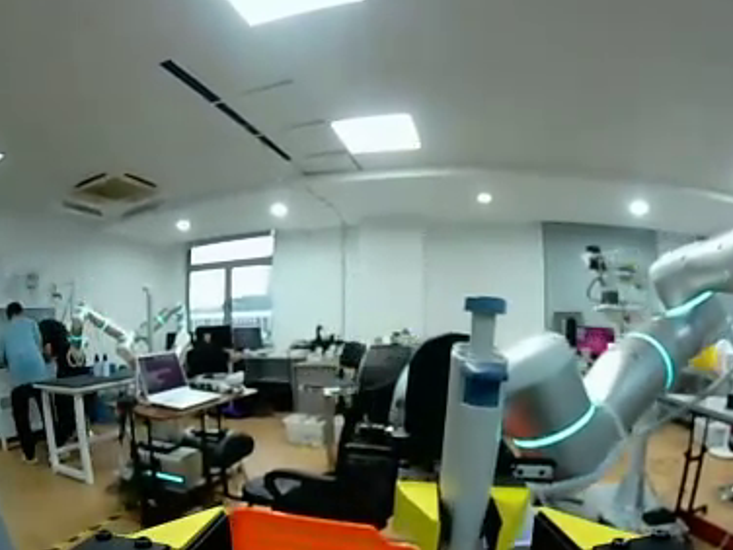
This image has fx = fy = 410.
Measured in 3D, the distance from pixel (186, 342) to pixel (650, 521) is 3.38 meters.
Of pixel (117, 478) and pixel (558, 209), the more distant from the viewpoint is pixel (558, 209).
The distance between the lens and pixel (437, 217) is 5.31 meters.
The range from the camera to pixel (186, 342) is 3.01 meters.
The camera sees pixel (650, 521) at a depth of 1.51 meters.
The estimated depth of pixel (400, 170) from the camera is 3.86 meters.
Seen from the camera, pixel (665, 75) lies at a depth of 1.82 meters.
